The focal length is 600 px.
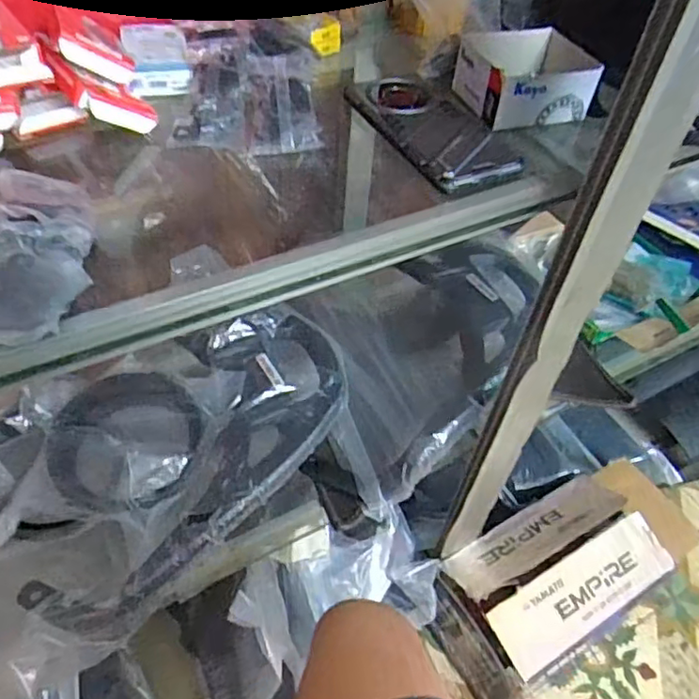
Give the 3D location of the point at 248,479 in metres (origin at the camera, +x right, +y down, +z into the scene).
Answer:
(-0.099, 0.127, 0.582)

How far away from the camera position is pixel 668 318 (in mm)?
835

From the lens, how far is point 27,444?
2.009 ft

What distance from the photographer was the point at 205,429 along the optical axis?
25.17 inches

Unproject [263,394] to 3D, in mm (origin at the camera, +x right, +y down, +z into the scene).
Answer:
(-93, 48, 647)

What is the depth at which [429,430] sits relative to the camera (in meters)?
0.641

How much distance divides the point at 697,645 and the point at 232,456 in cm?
91.5

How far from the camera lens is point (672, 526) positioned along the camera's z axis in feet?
3.332

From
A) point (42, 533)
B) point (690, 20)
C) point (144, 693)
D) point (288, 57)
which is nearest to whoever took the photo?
point (690, 20)

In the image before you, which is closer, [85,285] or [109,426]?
[85,285]

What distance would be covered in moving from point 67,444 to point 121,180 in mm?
305

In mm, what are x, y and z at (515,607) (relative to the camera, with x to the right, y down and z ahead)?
(231, 359, 832)

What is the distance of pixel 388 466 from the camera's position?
0.685 meters

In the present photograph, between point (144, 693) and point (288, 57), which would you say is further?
point (144, 693)

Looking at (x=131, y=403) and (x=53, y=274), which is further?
(x=131, y=403)

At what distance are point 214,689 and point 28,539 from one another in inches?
16.80

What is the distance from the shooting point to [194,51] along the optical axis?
0.522 meters

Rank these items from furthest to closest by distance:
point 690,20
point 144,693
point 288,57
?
point 144,693, point 288,57, point 690,20

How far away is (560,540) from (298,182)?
0.653 metres

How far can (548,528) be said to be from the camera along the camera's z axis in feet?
3.003

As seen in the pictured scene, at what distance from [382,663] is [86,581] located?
30.5 centimetres

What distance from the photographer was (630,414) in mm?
1198

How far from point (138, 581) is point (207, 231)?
0.442m
